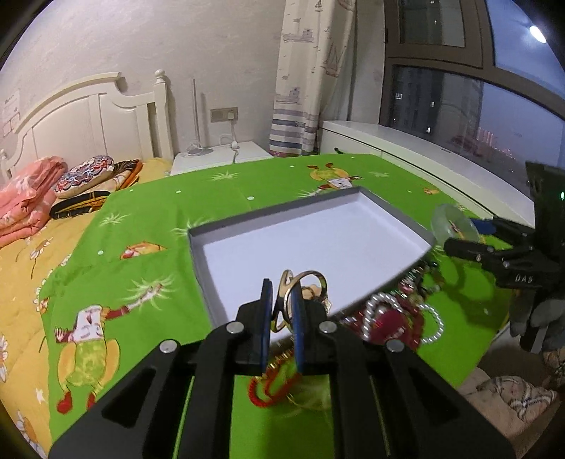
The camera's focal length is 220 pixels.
(1) I want to know how far the point at column 299, row 395 is from the camera. Give it in inches. Digits only.
Solution: 5.3
(2) From the camera, how far is the point at column 168, row 162 (inches)? Digits only.
Solution: 42.7
(3) So how far is the point at column 278, row 171 from the point at column 168, row 162 (inches)? Digits only.
Solution: 36.0
(4) Say the depth of the point at column 232, row 95. Give it in inches. Digits only.
Solution: 44.7
(5) Please compare the point at column 136, row 317 and the point at column 278, row 171 and say which is nearer to the camera.
Solution: point at column 136, row 317
(6) What's the distance to the point at column 267, row 119 from the camera position (inches)? Digits only.
Solution: 51.4
(7) Range to the point at column 335, row 268 (inches)? Digits only.
Solution: 9.6
(8) Please give distance of the point at column 299, row 395 from the point at column 232, row 95. Give it in inches. Digits only.
Solution: 56.3
